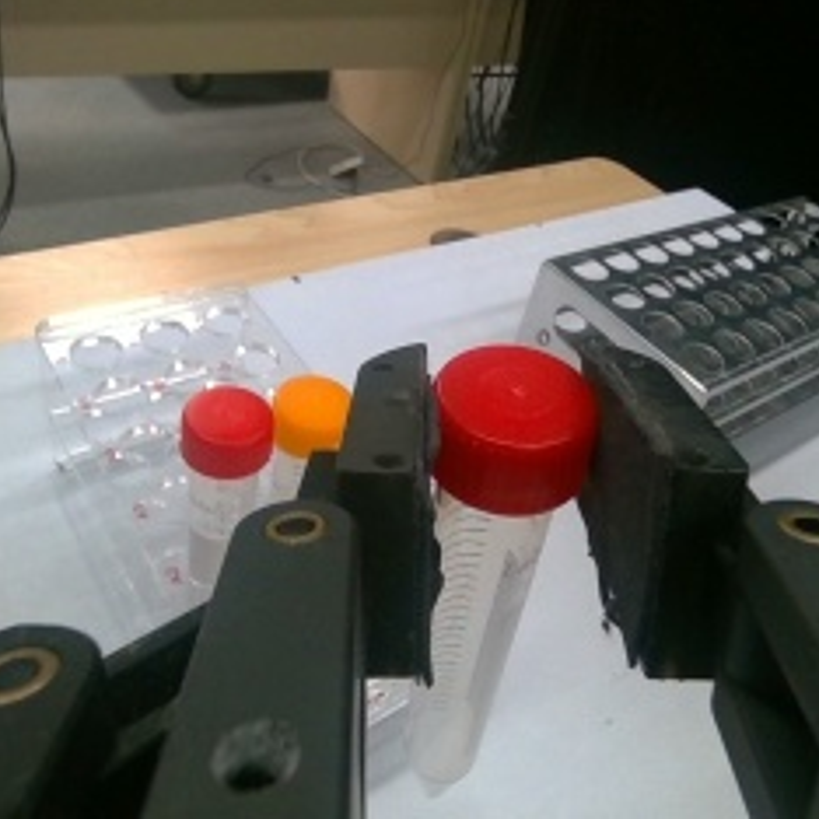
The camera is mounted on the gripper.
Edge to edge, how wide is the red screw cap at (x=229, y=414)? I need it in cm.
1.9 cm.
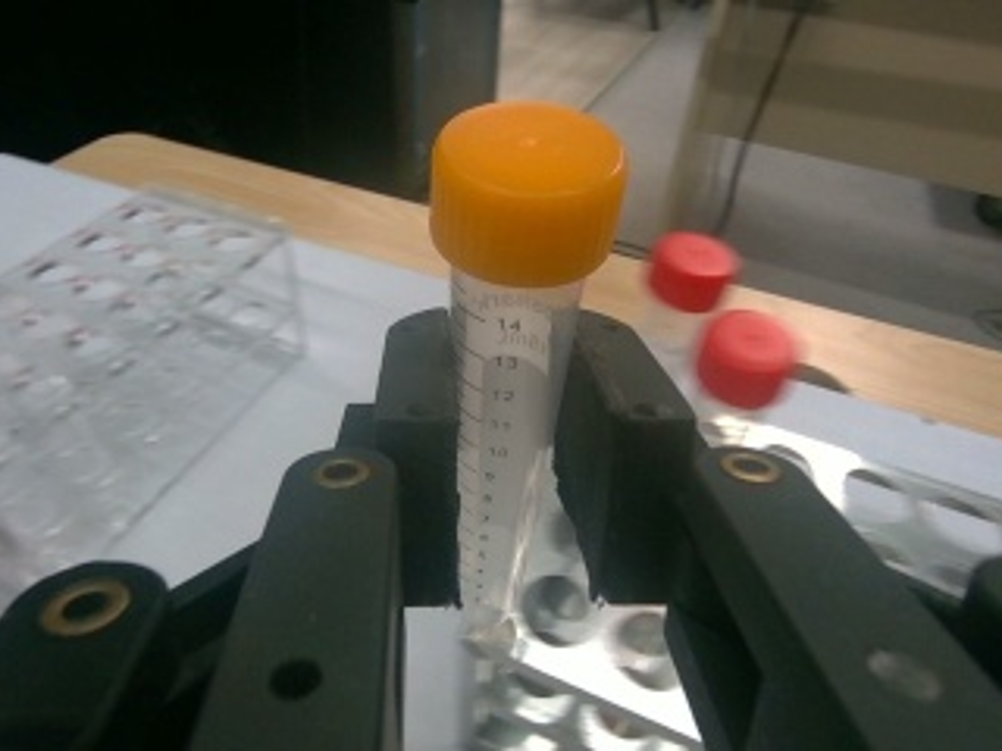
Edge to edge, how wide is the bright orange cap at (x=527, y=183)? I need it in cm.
1.9 cm.
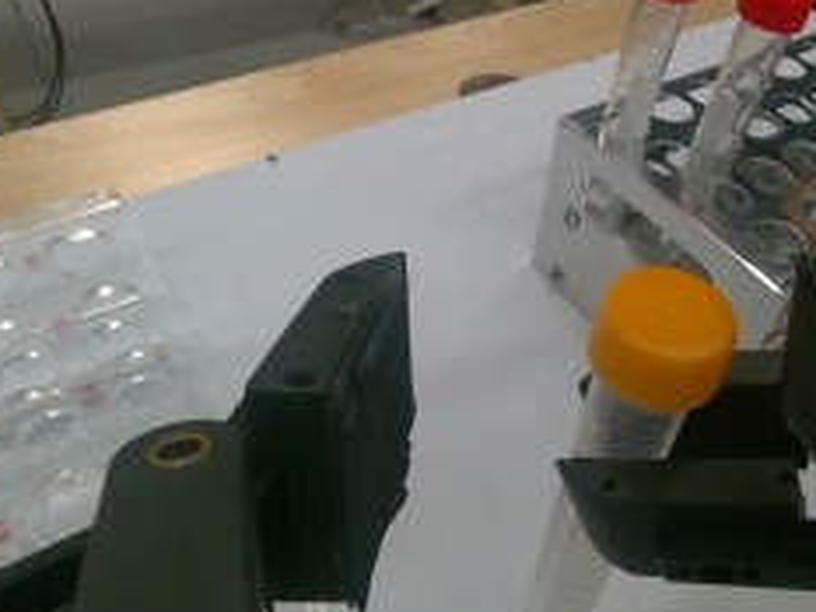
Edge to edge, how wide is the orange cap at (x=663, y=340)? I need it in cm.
2.1 cm.
